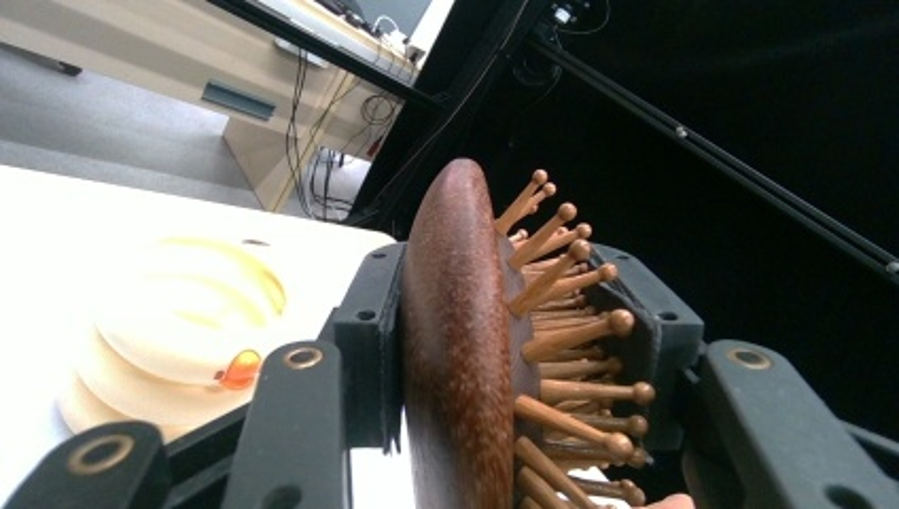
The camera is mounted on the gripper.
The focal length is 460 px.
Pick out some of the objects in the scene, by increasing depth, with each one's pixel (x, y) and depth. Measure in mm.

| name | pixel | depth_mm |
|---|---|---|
| cream spiral object | [181, 338] | 210 |
| wooden desk | [60, 236] | 335 |
| black metal rail | [844, 238] | 913 |
| wooden desk | [166, 47] | 1215 |
| black cable | [291, 136] | 1576 |
| black cable | [367, 109] | 1669 |
| black cable | [327, 202] | 1949 |

